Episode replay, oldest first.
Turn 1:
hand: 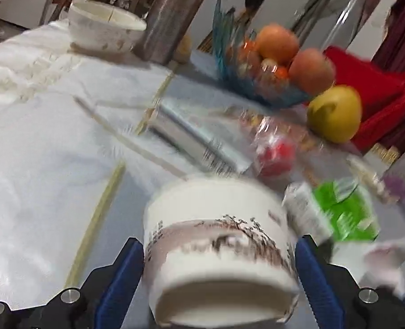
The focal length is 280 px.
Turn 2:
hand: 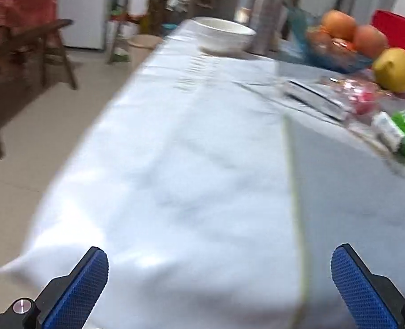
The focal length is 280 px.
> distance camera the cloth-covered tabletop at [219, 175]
About 25.1 cm
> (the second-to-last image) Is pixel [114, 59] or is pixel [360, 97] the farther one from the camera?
Pixel [360, 97]
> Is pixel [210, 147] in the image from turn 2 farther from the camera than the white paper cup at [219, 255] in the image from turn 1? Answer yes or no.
Yes
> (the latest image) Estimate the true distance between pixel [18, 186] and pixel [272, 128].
About 116.7 cm
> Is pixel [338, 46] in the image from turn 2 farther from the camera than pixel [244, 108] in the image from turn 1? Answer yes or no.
Yes
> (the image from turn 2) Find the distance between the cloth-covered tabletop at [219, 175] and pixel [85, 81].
About 191.5 cm
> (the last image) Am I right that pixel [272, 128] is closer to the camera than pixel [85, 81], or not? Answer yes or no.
Yes
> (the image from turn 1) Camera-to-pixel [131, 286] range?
About 9.1 cm
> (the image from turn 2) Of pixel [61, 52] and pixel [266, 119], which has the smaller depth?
Pixel [266, 119]
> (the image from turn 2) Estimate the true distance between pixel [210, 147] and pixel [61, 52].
About 175.7 cm
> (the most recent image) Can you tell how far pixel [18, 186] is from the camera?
About 104.0 cm
